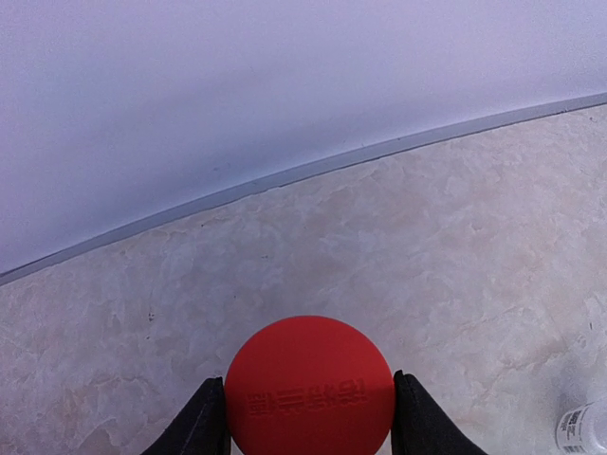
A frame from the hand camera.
(1) Is the point at x=229, y=55 more than 7 inches from where the picture was taken? True or false?
Solution: true
(2) Between the point at x=451, y=257 and the point at x=364, y=34, how far is it, in inches?
Solution: 7.6 inches
(3) What's the depth to the point at x=54, y=213, in inches?
Solution: 11.7 inches
(4) Guess how far the point at x=334, y=263 is from the lens. Use inches.
Solution: 9.5 inches
